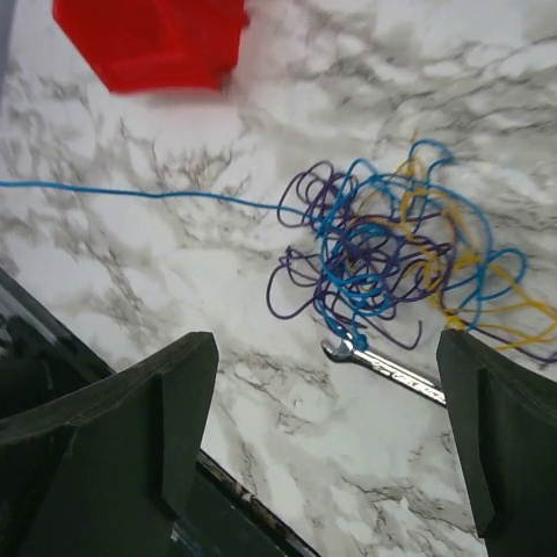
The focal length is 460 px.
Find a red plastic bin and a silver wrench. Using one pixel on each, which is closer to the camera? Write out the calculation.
Red plastic bin: pixel (140, 43), depth ≈ 36.8 cm
Silver wrench: pixel (425, 385), depth ≈ 26.4 cm
Comparison: 26.4 < 36.8
Closer: silver wrench
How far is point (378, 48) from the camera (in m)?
0.276
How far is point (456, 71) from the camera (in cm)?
25.1
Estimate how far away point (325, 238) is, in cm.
29.5
